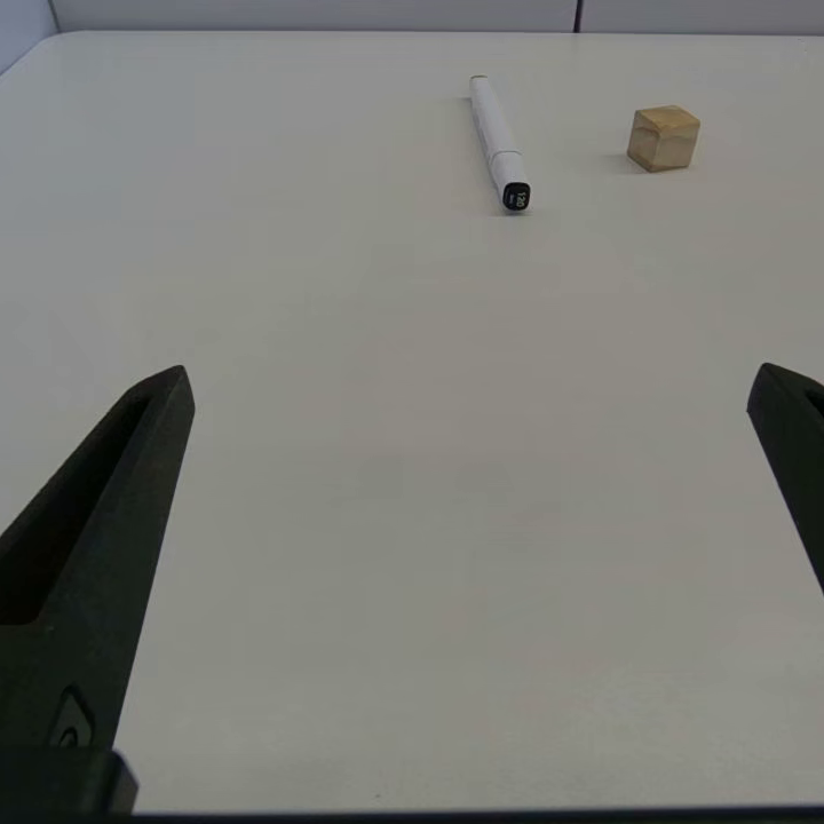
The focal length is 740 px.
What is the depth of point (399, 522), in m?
0.221
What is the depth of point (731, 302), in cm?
30.5
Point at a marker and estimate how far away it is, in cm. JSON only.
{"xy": [502, 156], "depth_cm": 37.3}
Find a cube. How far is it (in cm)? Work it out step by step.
Position in the image: (666, 127)
Edges: (657, 171), (670, 106)
Size in pixels = √((670 - 657)² + (171 - 106)²) = 66 px
Physical size ≈ 3.5 cm
Depth = focal length × physical size / size in pixels = 740 × 3.5 / 66 = 39.2 cm
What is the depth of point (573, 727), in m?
0.175
